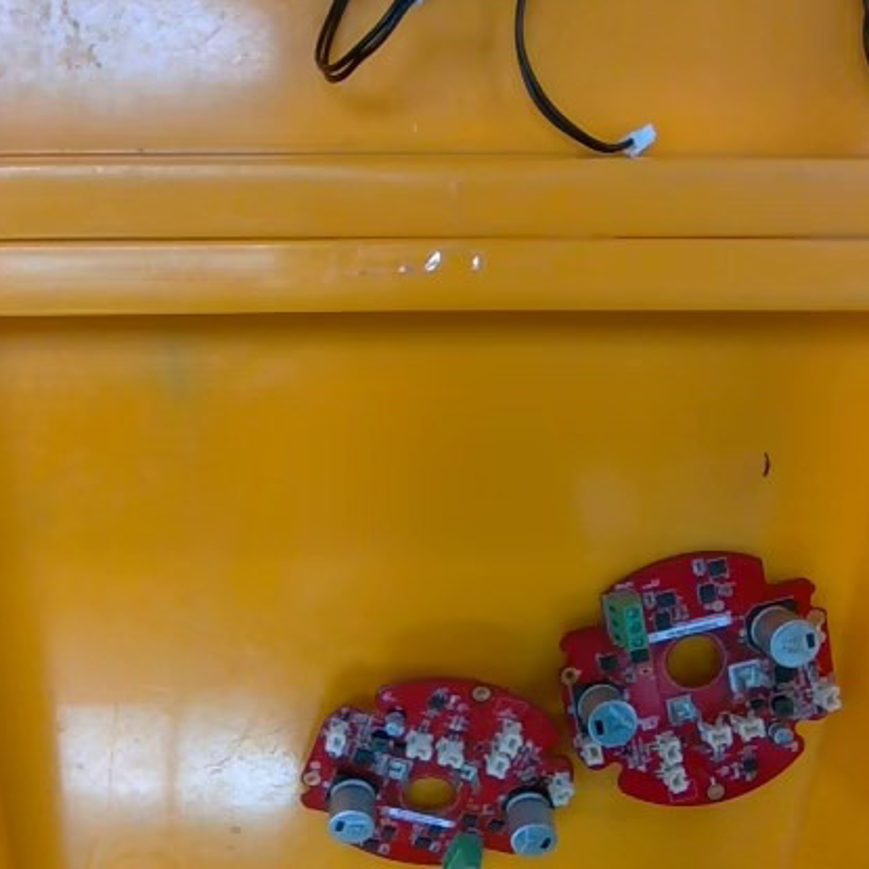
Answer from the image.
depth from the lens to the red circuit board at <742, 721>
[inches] Its depth is about 10.9 in.
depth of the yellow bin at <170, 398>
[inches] Its depth is about 9.7 in.
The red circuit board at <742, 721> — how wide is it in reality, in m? Roughly 0.091 m.
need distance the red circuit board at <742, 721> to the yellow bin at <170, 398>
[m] Around 0.216 m, point to point.
